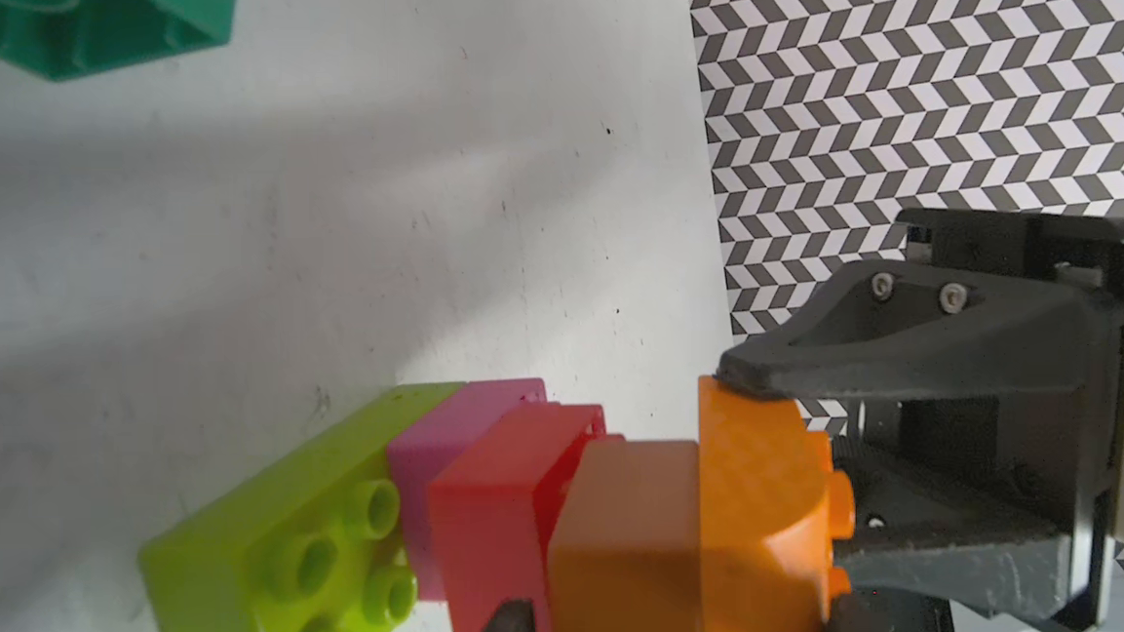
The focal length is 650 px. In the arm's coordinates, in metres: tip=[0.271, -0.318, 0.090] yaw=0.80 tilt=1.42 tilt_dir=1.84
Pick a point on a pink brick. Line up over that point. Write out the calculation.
Pink brick: pixel (437, 439)
Spot straight below the gripper: (343, 618)
Error right in the image ~ 0.006 m
Error up in the image ~ 0.028 m
Image right, in the arm's axes = (cos(yaw), sin(yaw)) = (cos(0.80), sin(0.80)) = (0.697, 0.717)
Image up, in the arm's axes = (-sin(yaw), cos(yaw)) = (-0.717, 0.697)
Move = error right * image right + error up * image up = 0.006 * (0.697, 0.717) + 0.028 * (-0.717, 0.697) = (-0.016, 0.024) m
Goal = tip + move = (0.271, -0.318) + (-0.016, 0.024) = (0.255, -0.294) m
Distance to move = sqrt((-0.016)**2 + 0.024**2) = 0.029 m
Lined up before the move (within 0.02 m)? 0.029 >= 0.02, so no
